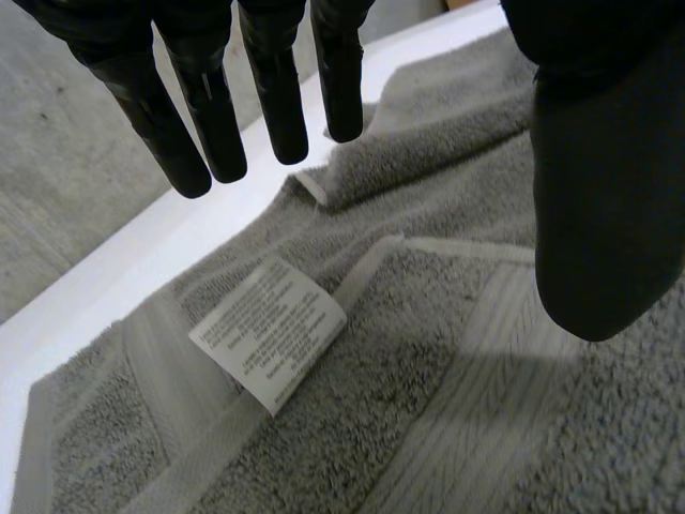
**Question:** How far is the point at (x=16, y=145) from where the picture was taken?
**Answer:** approximately 46.9 centimeters

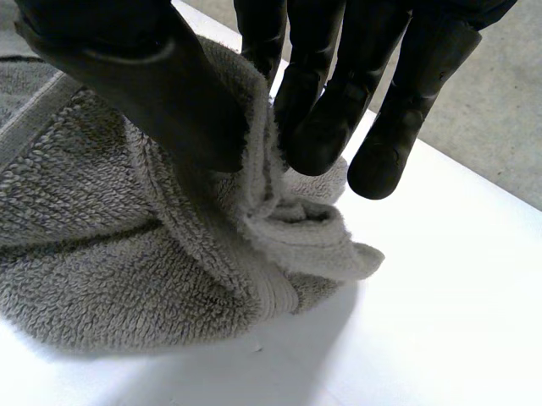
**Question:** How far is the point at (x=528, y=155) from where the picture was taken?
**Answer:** approximately 52.8 centimeters

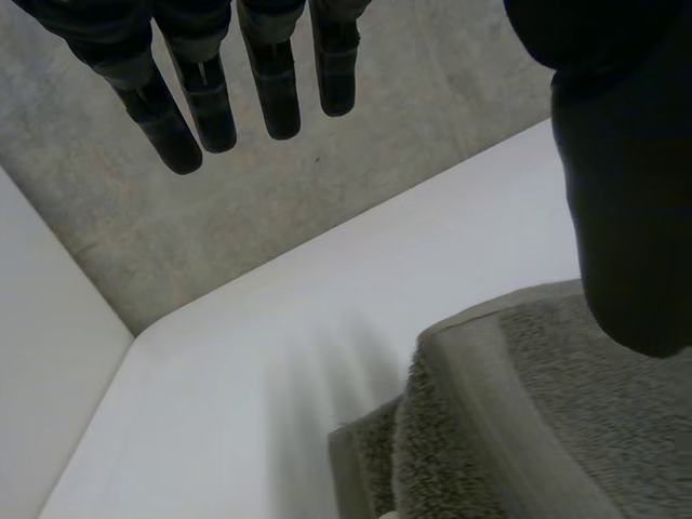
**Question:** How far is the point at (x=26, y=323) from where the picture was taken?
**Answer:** approximately 42.8 centimeters

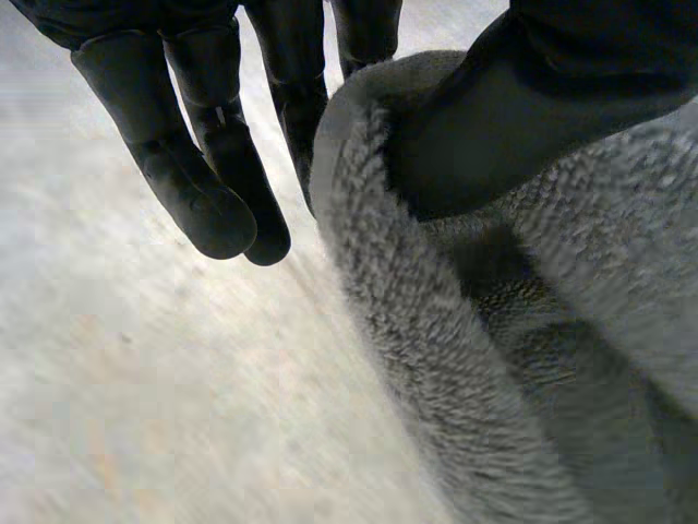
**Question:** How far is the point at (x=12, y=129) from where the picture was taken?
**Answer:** approximately 75.9 centimeters

